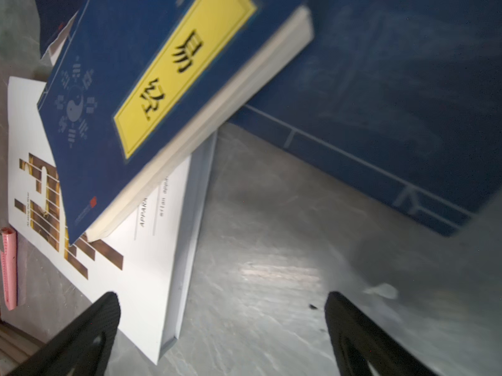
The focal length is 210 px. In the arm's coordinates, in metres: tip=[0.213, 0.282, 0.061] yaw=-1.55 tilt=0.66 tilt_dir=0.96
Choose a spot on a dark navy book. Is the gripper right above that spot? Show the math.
Dark navy book: pixel (149, 56)
Where the gripper would land: (258, 259)
Gap right in the picture ≈ -0.047 m
Gap up in the picture ≈ 0.111 m
Picture right, in the arm's axes = (cos(yaw), sin(yaw)) = (cos(-1.55), sin(-1.55)) = (0.021, -1.000)
Picture up, in the arm's axes = (-sin(yaw), cos(yaw)) = (1.000, 0.021)
Move = gap right × picture right + gap up × picture up = -0.047 × (0.021, -1.000) + 0.111 × (1.000, 0.021) = (0.110, 0.049) m
Goal = tip + move = (0.213, 0.282) + (0.110, 0.049) = (0.323, 0.331) m
Length of the move = √(0.110² + 0.049²) = 0.120 m
Lined up (within 0.02 m)? 0.120 ≥ 0.02, so no
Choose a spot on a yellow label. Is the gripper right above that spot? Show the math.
Yellow label: pixel (212, 21)
Where the gripper would land: (258, 259)
Gap right in the picture ≈ -0.007 m
Gap up in the picture ≈ 0.116 m
Picture right, in the arm's axes = (cos(yaw), sin(yaw)) = (cos(-1.55), sin(-1.55)) = (0.021, -1.000)
Picture up, in the arm's axes = (-sin(yaw), cos(yaw)) = (1.000, 0.021)
Move = gap right × picture right + gap up × picture up = -0.007 × (0.021, -1.000) + 0.116 × (1.000, 0.021) = (0.116, 0.009) m
Goal = tip + move = (0.213, 0.282) + (0.116, 0.009) = (0.329, 0.291) m
Length of the move = √(0.116² + 0.009²) = 0.116 m
Lined up (within 0.02 m)? 0.116 ≥ 0.02, so no
